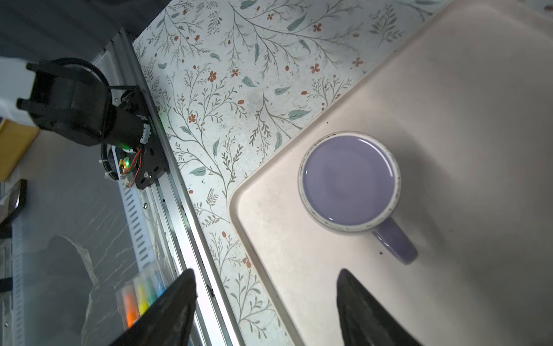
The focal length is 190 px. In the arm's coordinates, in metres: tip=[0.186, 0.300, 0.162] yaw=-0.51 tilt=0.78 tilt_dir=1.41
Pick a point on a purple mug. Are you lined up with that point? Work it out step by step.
Purple mug: at (349, 179)
Going straight down, the gripper lands at: (309, 249)
Offset right in the picture: about 0.044 m
Offset up in the picture: about 0.054 m
Picture right, in the arm's axes = (cos(yaw), sin(yaw)) = (cos(-0.51), sin(-0.51)) = (0.873, -0.488)
Picture up, in the arm's axes = (-sin(yaw), cos(yaw)) = (0.488, 0.873)
Move = offset right * picture right + offset up * picture up = 0.044 * (0.873, -0.488) + 0.054 * (0.488, 0.873) = (0.065, 0.026) m
Target = tip + move = (0.186, 0.300) + (0.065, 0.026) = (0.251, 0.326) m
Distance to move = sqrt(0.065^2 + 0.026^2) = 0.070 m
Lined up (within 0.02 m)? 0.070 >= 0.02, so no
